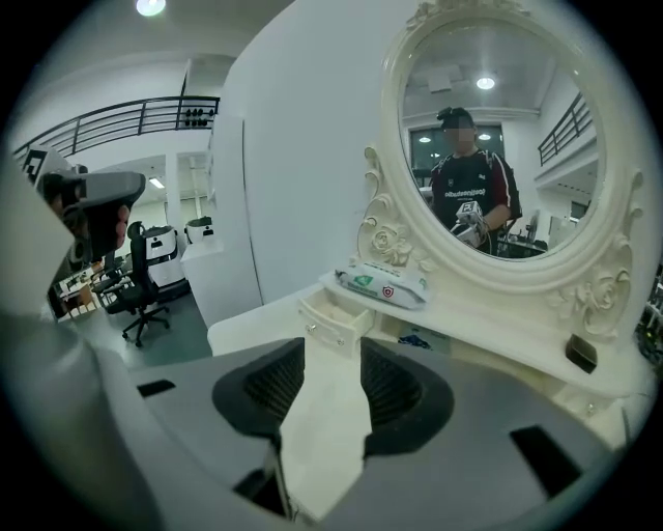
Less than 0.11m between the lens and the wipes pack at <380, 284>?
(A) Yes
(B) No
-> (B) No
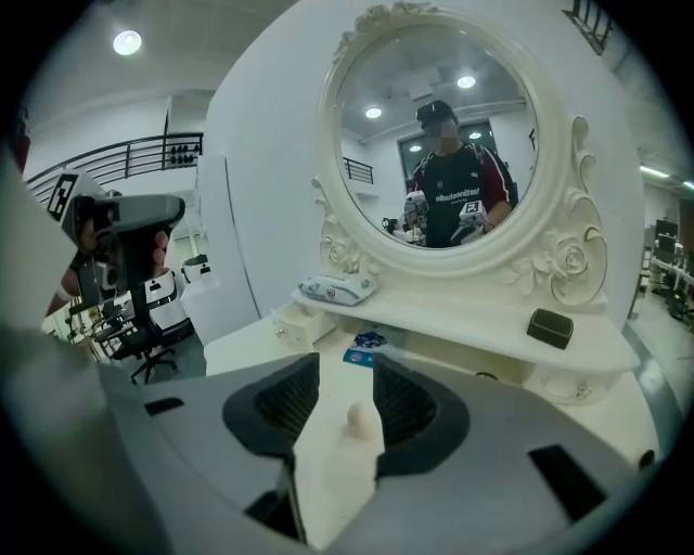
Less than 0.2m between the lens and the point at <403, 156>?
(A) No
(B) Yes
-> (A) No
